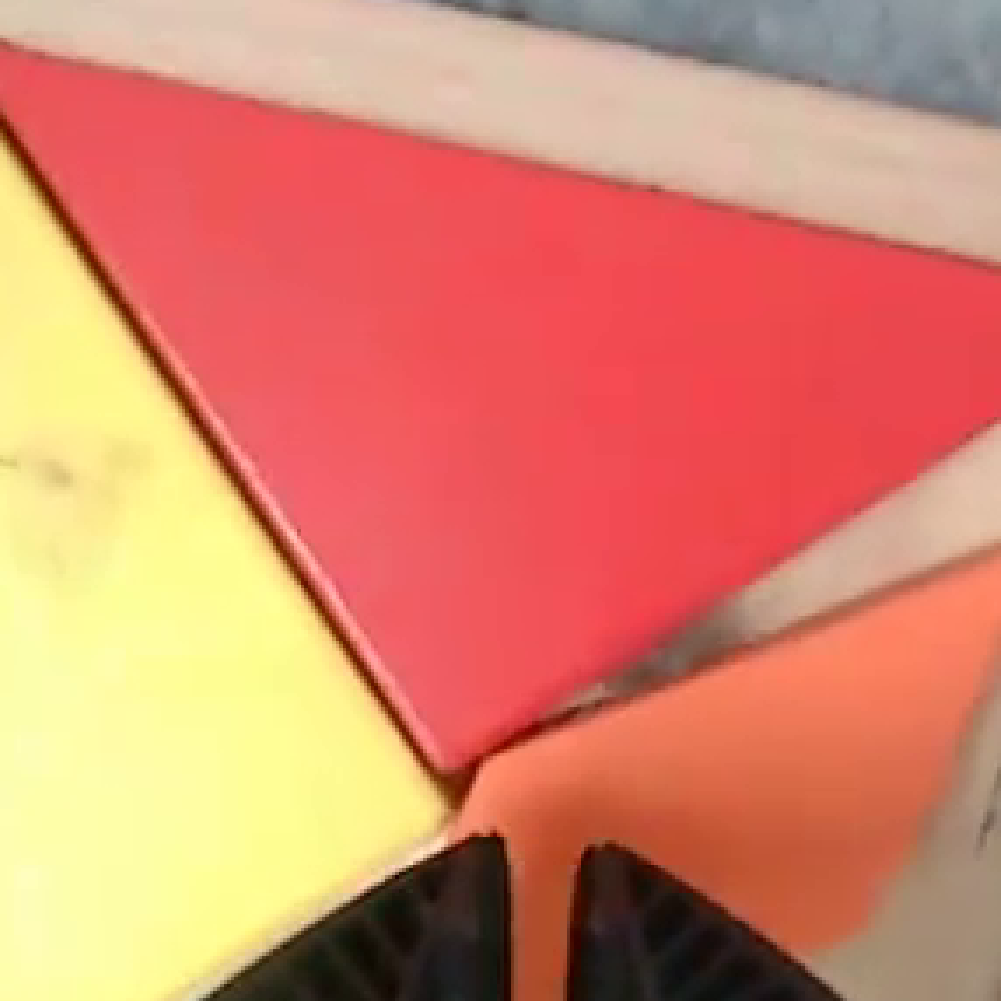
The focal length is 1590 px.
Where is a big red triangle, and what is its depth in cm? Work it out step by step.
Location: (516, 365)
Endpoints: (432, 767), (565, 173)
Apparent size = sqrt((565 - 432)^2 + (767 - 173)^2) = 609 px
True size ≈ 4.9 cm
Depth = focal length * true size / apparent size = 1590 * 4.9 / 609 = 12.8 cm
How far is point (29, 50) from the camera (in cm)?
12.8
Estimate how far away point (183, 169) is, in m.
0.128
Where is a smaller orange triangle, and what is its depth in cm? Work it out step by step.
Location: (775, 764)
Endpoints: (723, 663), (837, 942)
Apparent size = sqrt((837 - 723)^2 + (942 - 663)^2) = 301 px
True size ≈ 2.6 cm
Depth = focal length * true size / apparent size = 1590 * 2.6 / 301 = 13.7 cm
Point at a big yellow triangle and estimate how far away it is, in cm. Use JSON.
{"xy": [61, 712], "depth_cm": 13.2}
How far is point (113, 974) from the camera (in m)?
0.134
